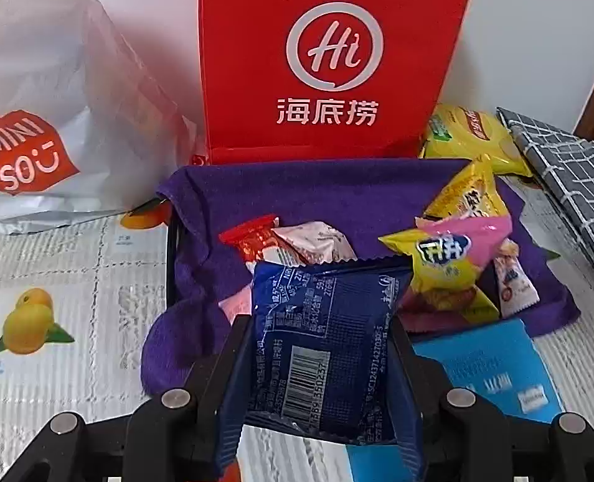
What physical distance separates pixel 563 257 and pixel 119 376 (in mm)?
456

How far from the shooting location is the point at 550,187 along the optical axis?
405 millimetres

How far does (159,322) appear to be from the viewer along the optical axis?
0.243 metres

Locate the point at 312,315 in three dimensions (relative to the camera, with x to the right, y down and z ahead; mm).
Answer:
(4, 21, 108)

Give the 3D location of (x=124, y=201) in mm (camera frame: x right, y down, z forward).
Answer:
(-166, -36, 341)

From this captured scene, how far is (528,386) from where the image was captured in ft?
0.673

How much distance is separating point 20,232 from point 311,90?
1.080 feet

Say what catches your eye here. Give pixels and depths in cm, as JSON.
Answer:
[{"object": "purple towel", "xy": [324, 189], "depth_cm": 38.9}, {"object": "orange logo", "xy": [22, 153], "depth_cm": 26.0}, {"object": "light blue rectangular box", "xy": [498, 375], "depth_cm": 20.9}, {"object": "tabletop", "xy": [31, 394], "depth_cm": 22.6}, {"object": "dark blue foil snack packet", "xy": [324, 344], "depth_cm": 10.4}]

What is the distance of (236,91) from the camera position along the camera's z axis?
0.313 m

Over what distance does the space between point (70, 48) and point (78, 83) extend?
28 mm

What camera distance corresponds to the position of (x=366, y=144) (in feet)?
1.226

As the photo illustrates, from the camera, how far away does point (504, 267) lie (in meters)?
0.312

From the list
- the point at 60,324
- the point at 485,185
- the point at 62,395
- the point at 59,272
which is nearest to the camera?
the point at 62,395

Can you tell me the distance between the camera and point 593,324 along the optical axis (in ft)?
0.996

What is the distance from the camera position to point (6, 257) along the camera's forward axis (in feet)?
0.998

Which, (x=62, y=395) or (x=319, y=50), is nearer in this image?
(x=62, y=395)

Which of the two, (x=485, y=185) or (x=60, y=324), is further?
(x=485, y=185)

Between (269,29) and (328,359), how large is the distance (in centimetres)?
26.6
